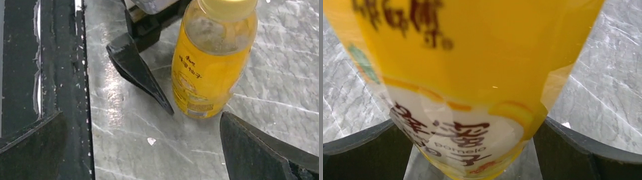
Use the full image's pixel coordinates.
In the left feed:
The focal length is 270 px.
**how far left or right do the fingers have to go to be in line with the bottle at pixel (209, 64)
In mm, please. A rough figure will do.**
right 44

**In the approach direction, what's the distance between the fingertips and the bottle at pixel (209, 64)? In mm, please. A rough figure will do.**
45

